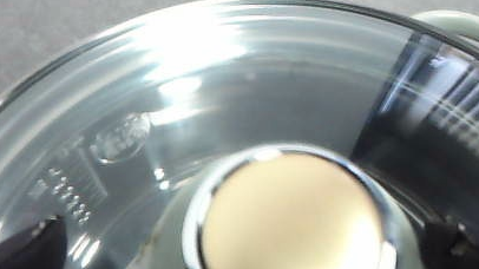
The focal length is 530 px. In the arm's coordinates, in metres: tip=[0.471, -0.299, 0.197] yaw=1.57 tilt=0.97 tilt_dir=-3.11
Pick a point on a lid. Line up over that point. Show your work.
Lid: pixel (99, 137)
Going straight down, the gripper lands at: (247, 229)
Offset right in the image ≈ -0.058 m
Offset up in the image ≈ 0.058 m
Image right, in the arm's axes = (cos(yaw), sin(yaw)) = (cos(1.57), sin(1.57)) = (0.001, 1.000)
Image up, in the arm's axes = (-sin(yaw), cos(yaw)) = (-1.000, 0.001)
Move = offset right * image right + offset up * image up = -0.058 * (0.001, 1.000) + 0.058 * (-1.000, 0.001) = (-0.058, -0.058) m
New position = tip + move = (0.471, -0.299) + (-0.058, -0.058) = (0.413, -0.357) m
Distance to move = sqrt((-0.058)^2 + (-0.058)^2) = 0.082 m
Lined up before the move (within 0.02 m)? 0.082 >= 0.02, so no
